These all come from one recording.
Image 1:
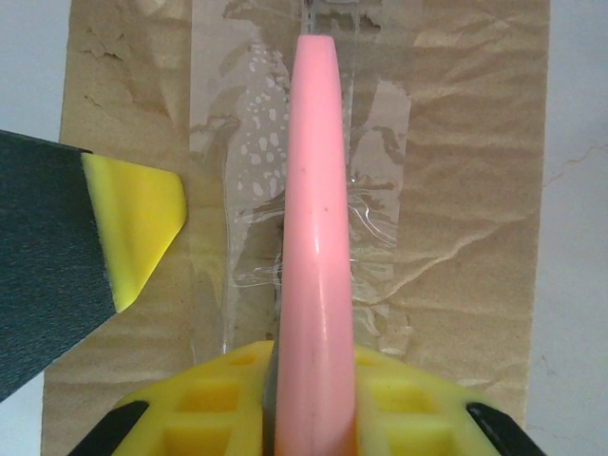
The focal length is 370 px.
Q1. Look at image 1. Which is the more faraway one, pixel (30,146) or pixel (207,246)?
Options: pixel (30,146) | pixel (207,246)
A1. pixel (207,246)

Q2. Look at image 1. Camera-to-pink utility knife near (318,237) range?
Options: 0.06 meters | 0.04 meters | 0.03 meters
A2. 0.06 meters

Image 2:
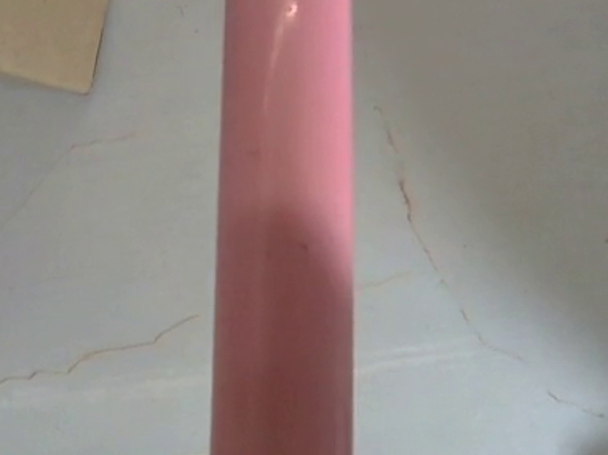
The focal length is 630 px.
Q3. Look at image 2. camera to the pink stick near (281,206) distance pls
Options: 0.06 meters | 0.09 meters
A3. 0.06 meters

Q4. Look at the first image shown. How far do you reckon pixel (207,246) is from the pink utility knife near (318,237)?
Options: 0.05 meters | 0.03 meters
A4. 0.05 meters

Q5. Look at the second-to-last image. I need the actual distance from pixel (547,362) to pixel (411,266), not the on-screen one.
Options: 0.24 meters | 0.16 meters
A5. 0.24 meters

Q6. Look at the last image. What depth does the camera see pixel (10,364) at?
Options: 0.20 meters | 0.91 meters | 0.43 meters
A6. 0.20 meters

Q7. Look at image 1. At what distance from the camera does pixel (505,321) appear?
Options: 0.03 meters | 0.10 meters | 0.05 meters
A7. 0.10 meters

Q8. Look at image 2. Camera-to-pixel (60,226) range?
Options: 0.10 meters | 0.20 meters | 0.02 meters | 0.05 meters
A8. 0.20 meters

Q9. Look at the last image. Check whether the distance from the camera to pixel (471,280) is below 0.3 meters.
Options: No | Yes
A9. Yes

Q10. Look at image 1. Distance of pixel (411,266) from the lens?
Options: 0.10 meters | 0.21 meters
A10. 0.10 meters

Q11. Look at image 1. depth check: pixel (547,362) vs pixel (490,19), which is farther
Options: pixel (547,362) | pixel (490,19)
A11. pixel (547,362)

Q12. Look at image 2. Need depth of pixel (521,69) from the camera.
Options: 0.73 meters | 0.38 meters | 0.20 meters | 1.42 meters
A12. 0.20 meters

